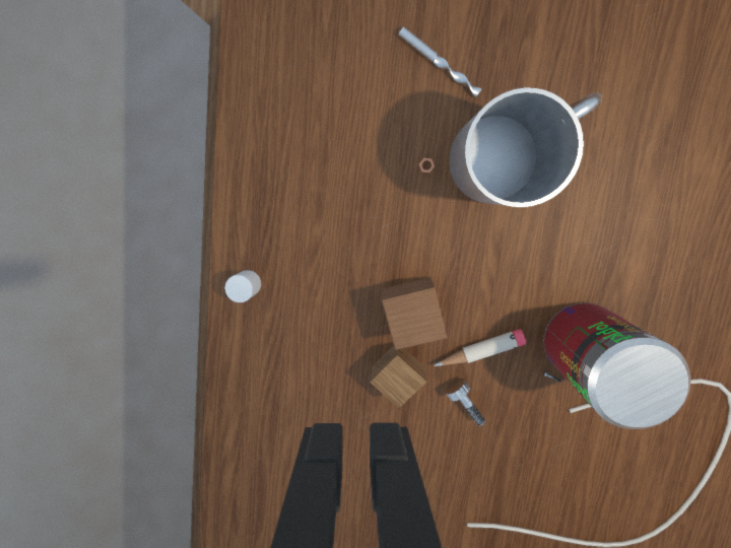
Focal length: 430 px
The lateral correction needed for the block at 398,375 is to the right.
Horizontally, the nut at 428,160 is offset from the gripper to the right.
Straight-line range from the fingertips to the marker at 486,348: 0.31m.
